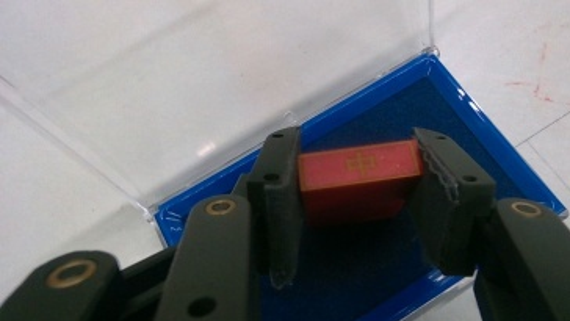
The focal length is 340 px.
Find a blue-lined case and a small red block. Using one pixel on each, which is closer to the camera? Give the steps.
Blue-lined case: at (470, 118), depth ≈ 13.6 cm
Small red block: at (359, 179), depth ≈ 9.2 cm
Comparison: 9.2 < 13.6
Closer to the camera: small red block
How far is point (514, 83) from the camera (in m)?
0.157
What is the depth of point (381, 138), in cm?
13.8
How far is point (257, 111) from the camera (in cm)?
16.2
